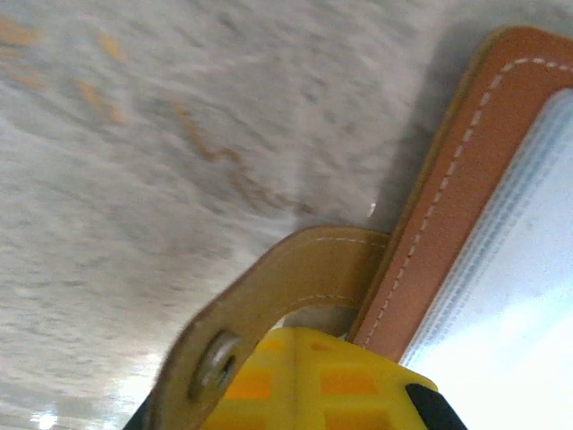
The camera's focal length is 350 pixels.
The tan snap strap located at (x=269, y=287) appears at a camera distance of 7.0 centimetres.
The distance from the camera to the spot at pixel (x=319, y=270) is 7.7 centimetres.
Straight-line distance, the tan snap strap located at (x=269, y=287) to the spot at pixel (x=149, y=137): 3.6 centimetres.
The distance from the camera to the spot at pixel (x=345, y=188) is 7.0 centimetres.
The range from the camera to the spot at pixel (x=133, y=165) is 6.5 centimetres.
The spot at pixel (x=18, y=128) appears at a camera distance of 6.0 centimetres.
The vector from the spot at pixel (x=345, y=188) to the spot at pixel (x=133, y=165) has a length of 4.0 centimetres.
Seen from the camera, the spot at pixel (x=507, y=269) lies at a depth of 8.1 centimetres.
